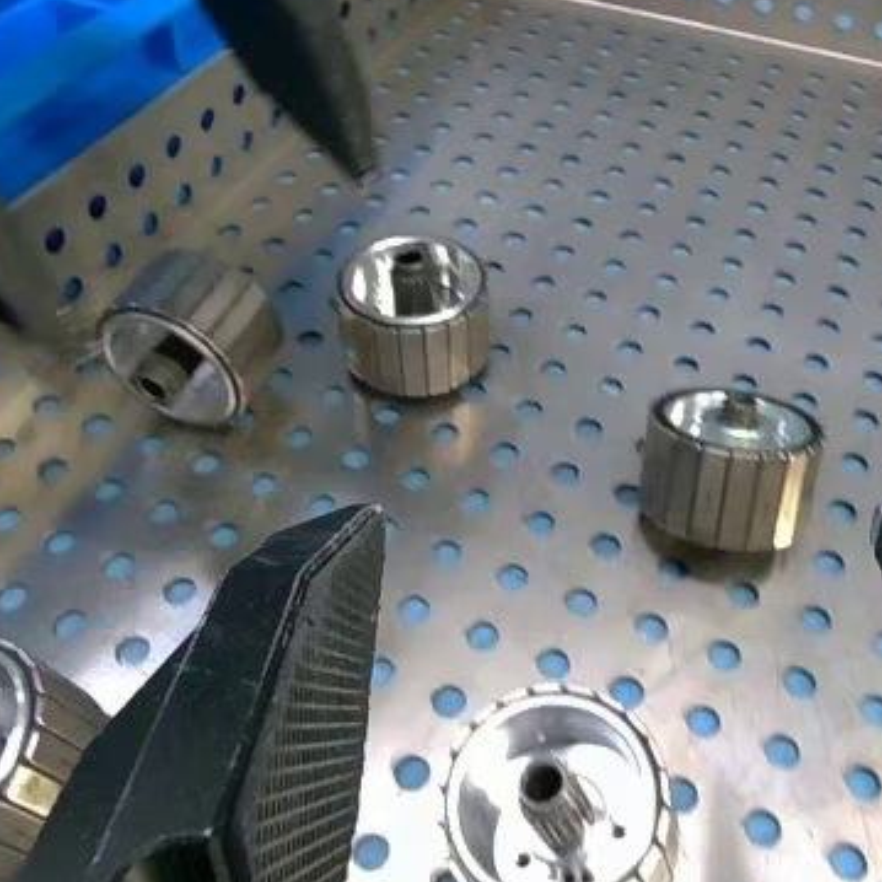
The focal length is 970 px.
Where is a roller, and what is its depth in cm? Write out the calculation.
Location: (554, 814)
Opposite edges: (443, 821), (674, 821)
Span in pixels = 674 - 443 = 231 px
Physical span ~ 3.6 cm
Distance = focal length * physical span / span in pixels = 970 * 3.6 / 231 = 15.1 cm
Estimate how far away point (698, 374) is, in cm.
25.1
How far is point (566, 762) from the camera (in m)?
0.160
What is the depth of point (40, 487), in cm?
21.9
